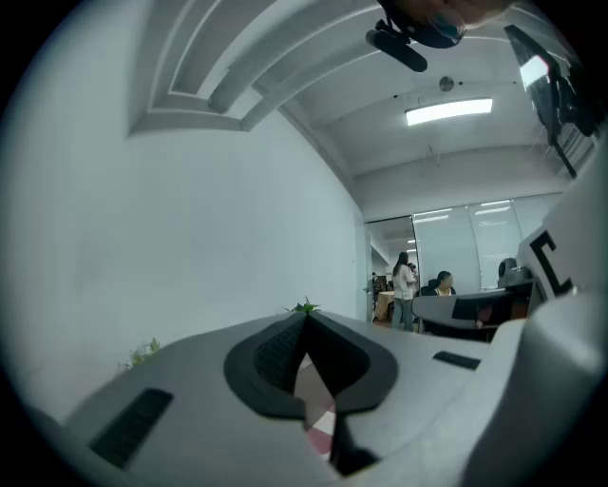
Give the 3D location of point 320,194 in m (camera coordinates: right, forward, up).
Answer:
(0.166, 1.372, 0.486)

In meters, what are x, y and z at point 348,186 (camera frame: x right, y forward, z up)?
(0.737, 2.237, 0.943)

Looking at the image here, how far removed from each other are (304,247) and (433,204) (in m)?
2.60

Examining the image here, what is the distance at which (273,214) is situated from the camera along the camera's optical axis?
84.0cm

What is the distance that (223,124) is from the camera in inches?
22.87

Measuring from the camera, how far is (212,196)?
55.1 cm

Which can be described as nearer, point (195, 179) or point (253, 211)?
point (195, 179)

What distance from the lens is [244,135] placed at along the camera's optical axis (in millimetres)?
695

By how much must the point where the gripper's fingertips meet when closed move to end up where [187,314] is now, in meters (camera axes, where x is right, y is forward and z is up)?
(-0.448, 0.311, -0.216)

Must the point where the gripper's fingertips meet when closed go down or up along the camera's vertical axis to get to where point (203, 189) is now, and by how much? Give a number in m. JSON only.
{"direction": "up", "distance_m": 0.284}

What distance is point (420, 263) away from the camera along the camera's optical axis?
2.06m

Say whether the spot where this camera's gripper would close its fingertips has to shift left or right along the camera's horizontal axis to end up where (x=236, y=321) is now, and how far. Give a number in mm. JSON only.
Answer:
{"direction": "left", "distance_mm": 319}

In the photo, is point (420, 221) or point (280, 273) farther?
point (420, 221)

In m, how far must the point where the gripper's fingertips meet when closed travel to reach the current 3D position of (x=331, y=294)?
1.29

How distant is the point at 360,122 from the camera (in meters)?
1.70

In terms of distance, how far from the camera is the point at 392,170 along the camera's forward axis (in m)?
2.44

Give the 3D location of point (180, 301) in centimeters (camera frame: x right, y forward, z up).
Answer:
(-45.6, 40.8, -21.6)

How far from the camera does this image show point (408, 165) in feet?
7.41

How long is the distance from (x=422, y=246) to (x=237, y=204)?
2800 millimetres

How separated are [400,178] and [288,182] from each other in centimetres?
255.4

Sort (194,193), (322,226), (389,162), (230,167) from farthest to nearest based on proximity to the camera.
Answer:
(389,162) → (322,226) → (230,167) → (194,193)

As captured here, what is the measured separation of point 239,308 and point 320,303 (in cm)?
72.4

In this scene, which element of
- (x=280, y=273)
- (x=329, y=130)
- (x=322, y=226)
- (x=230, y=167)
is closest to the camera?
(x=230, y=167)

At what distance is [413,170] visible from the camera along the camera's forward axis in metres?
2.20

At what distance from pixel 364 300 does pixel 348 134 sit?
2706 mm

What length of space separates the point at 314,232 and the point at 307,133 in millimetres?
1432

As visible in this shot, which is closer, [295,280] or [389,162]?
[295,280]
